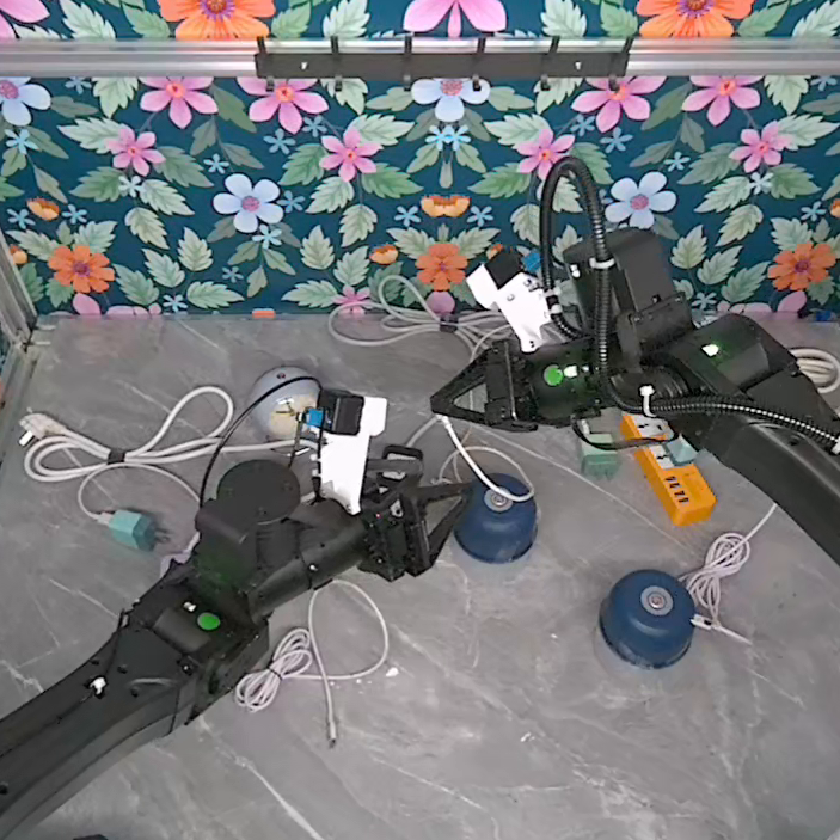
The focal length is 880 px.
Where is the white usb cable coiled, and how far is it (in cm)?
(727, 553), 96.6 cm
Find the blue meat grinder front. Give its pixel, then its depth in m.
(645, 614), 0.829 m
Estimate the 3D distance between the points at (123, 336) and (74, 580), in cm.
37.7
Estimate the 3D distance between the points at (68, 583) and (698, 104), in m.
0.90
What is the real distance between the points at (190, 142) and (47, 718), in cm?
73.7
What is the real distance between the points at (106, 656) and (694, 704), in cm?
61.0
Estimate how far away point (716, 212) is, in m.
1.14
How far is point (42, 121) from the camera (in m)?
1.02
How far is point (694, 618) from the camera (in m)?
0.83
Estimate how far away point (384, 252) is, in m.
1.19
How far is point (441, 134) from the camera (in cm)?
105.2
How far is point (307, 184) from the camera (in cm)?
110.7
